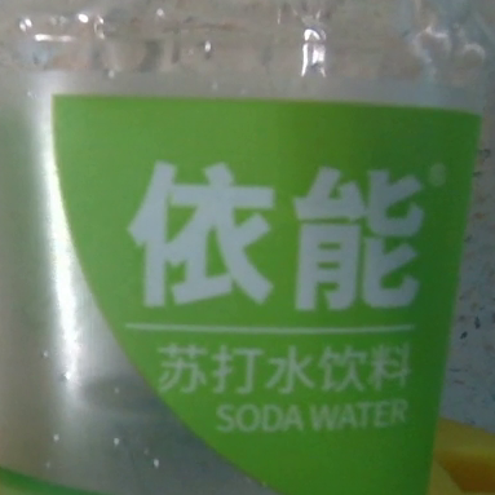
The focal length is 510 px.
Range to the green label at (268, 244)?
4.8 centimetres.
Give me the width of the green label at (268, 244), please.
3.8 centimetres.
